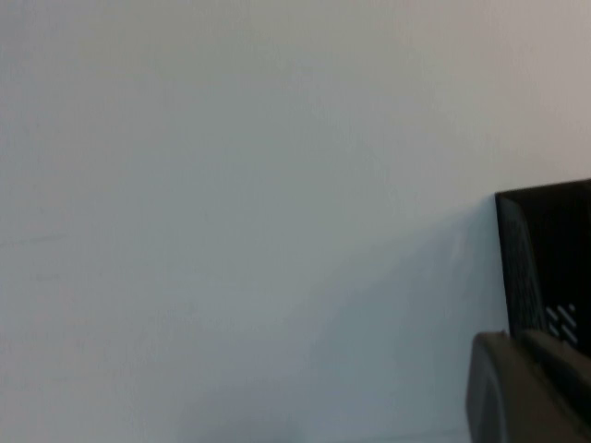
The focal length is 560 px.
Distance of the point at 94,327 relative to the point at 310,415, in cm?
~26.9 cm

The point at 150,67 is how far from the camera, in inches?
~23.2 in

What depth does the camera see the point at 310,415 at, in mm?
~652 mm

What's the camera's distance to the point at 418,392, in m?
~0.641 m

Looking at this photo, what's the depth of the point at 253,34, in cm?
~57.8 cm

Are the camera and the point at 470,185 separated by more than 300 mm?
yes

